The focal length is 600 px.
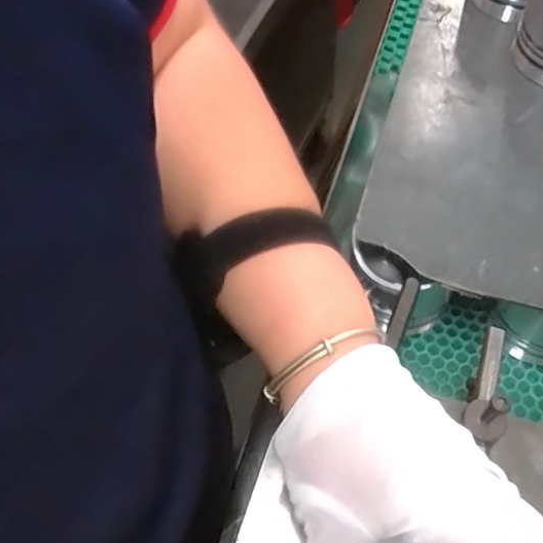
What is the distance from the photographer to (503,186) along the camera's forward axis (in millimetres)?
473

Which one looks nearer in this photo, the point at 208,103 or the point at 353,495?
the point at 353,495

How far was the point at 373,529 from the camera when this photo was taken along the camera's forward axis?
0.761ft

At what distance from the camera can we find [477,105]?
532 mm

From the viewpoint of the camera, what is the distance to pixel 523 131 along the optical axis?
50.9cm

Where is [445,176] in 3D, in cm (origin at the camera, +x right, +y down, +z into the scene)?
(14.4, -7.8, 48.9)

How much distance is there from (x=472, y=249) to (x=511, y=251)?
0.094 ft

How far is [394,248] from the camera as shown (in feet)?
1.480

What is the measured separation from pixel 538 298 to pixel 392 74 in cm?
37.4

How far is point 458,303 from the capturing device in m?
0.524

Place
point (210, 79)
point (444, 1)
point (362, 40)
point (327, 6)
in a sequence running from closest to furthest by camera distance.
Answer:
1. point (210, 79)
2. point (444, 1)
3. point (327, 6)
4. point (362, 40)

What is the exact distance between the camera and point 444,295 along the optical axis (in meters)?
0.512

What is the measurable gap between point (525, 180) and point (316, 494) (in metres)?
0.340

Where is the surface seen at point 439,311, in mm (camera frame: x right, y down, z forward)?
(149, 35, 519)

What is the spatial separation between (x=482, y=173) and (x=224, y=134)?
261 millimetres

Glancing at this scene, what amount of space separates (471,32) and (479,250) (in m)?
0.268

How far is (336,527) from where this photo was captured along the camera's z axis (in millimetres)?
241

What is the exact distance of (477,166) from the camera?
19.27 inches

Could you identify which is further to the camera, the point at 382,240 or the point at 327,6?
the point at 327,6

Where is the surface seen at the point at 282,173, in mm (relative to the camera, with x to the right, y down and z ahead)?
(6, -51, 316)

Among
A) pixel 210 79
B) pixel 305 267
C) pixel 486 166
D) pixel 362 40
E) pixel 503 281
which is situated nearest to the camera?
pixel 305 267

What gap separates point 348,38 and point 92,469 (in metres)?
2.213
